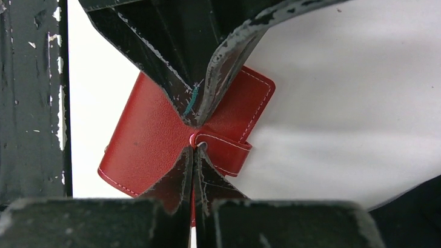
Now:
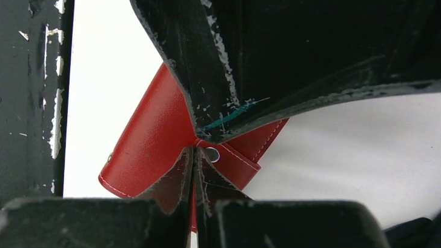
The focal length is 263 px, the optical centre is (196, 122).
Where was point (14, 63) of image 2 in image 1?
[26, 69]
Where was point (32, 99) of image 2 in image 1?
[41, 97]
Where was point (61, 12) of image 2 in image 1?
[58, 20]
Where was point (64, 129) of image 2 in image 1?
[68, 121]
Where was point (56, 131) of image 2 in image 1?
[62, 124]
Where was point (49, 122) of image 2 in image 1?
[56, 116]
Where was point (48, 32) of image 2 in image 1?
[50, 38]
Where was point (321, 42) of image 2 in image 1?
moved
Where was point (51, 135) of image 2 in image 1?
[58, 128]
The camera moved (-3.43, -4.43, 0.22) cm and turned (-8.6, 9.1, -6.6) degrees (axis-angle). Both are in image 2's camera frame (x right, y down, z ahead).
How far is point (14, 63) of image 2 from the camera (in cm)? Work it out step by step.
In image 1: (26, 69)
Lens distortion: small
With the camera's turn undone = (26, 69) rotated by (8.6, -9.1, 6.6) degrees = (-41, -10)
Parallax in y = -10 - 63 = -73 px
Pixels from centre = -10 - 122 = -132 px
Depth = (focal length * move down - pixels from centre * move ahead) / parallax = (263 * (-4.43) - (-132) * 0.22) / (-73) = (-1165.09 - (-29.04)) / (-73) = -1136.05 / (-73) = 15.6 cm
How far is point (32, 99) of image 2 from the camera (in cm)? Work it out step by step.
In image 1: (41, 97)
Lens distortion: small
With the camera's turn undone = (41, 97) rotated by (8.6, -9.1, 6.6) degrees = (-21, 27)
Parallax in y = 27 - 99 = -72 px
Pixels from centre = 27 - 122 = -95 px
Depth = (focal length * move down - pixels from centre * move ahead) / parallax = (263 * (-4.43) - (-95) * 0.22) / (-72) = (-1165.09 - (-20.9)) / (-72) = -1144.19 / (-72) = 15.9 cm
